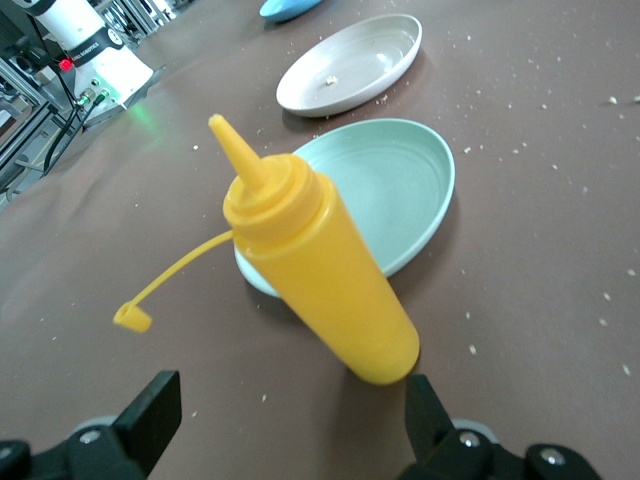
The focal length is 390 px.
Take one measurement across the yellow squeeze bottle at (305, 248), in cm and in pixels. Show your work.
True size ≈ 4.2 cm
Edge pixels: (269, 282), (346, 211)
Apparent size = sqrt((346 - 269)^2 + (282 - 211)^2) = 105 px
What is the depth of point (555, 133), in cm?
29.8
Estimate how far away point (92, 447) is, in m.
0.10
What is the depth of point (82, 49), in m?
0.90
